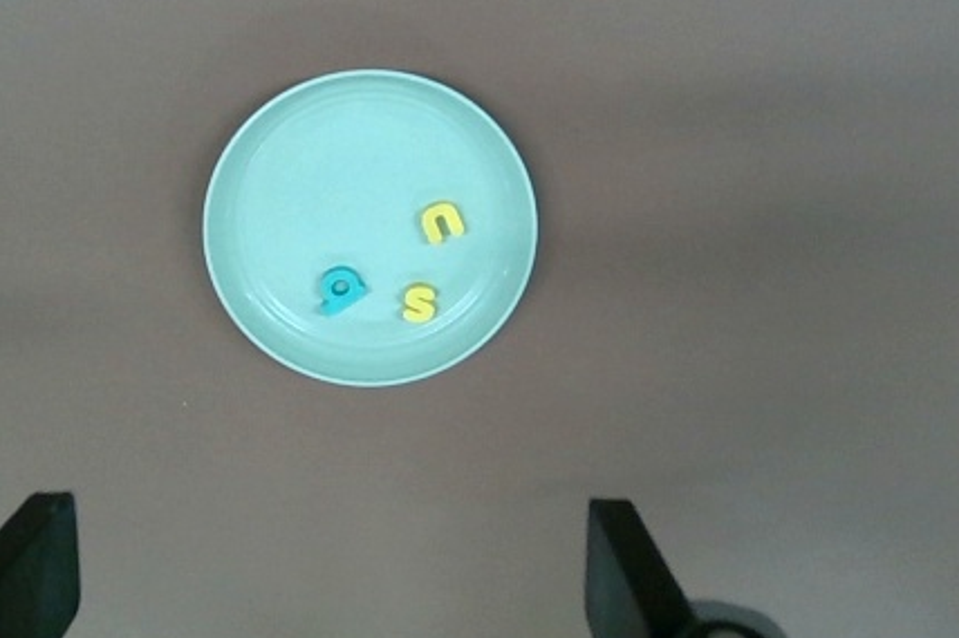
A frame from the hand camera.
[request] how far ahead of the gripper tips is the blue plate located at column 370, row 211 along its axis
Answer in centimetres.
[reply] about 37.3 centimetres
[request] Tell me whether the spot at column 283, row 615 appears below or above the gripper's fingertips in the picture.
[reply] below
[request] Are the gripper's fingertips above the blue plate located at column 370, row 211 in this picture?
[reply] no
